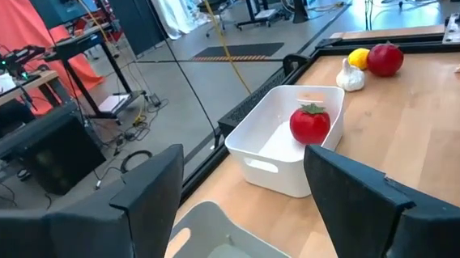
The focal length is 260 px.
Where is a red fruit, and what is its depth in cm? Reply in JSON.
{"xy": [310, 123], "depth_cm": 40.6}
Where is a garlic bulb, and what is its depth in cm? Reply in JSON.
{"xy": [351, 76], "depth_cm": 56.0}
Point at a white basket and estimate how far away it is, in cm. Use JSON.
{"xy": [263, 145], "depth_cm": 50.6}
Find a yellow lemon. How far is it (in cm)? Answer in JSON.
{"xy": [357, 59], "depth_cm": 61.6}
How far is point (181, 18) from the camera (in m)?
5.842
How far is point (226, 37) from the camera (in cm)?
478.7
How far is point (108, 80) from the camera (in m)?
4.171
